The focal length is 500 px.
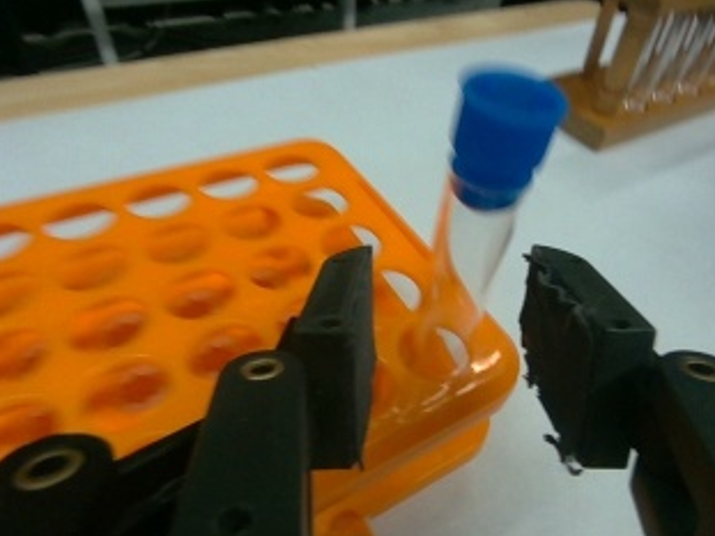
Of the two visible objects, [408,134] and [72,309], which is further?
[408,134]

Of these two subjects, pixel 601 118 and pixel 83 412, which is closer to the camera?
pixel 83 412

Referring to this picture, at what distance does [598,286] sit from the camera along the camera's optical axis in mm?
80

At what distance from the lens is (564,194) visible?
25.4 centimetres

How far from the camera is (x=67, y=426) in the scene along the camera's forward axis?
0.360ft

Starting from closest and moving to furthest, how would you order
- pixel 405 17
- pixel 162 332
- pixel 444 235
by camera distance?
1. pixel 444 235
2. pixel 162 332
3. pixel 405 17

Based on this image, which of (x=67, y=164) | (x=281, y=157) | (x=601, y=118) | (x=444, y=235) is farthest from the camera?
(x=601, y=118)

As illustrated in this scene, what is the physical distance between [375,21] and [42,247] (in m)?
2.189

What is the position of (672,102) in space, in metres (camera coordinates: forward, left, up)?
(0.305, -0.204, 0.108)

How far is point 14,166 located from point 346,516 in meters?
0.237

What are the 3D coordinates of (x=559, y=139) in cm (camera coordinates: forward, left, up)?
(29.5, -12.4, 7.9)

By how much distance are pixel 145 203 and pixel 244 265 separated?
0.051 metres

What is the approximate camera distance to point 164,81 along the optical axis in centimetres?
36.7

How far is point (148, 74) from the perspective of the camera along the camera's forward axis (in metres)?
0.374

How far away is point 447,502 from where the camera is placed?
0.144 meters

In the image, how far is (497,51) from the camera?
1.260 ft

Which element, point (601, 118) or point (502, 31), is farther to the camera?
point (502, 31)

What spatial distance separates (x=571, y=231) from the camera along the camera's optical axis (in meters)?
0.234

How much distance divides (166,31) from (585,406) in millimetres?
2128

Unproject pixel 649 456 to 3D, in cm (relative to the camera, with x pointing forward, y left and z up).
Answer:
(6.5, -4.1, -2.6)

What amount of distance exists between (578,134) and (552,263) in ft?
0.786

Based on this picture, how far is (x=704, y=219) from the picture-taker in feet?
0.798

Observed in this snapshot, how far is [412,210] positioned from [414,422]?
0.145 metres
